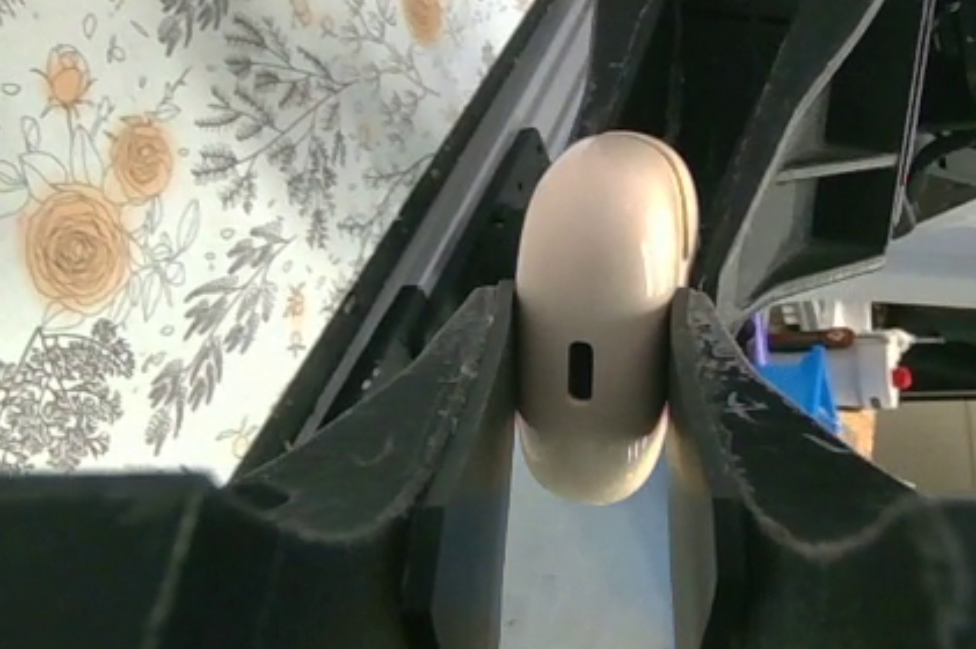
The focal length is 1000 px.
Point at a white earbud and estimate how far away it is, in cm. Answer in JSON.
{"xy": [613, 209], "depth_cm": 13.5}
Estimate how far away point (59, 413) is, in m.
0.307
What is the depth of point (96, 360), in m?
0.322
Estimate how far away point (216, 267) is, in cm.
37.9
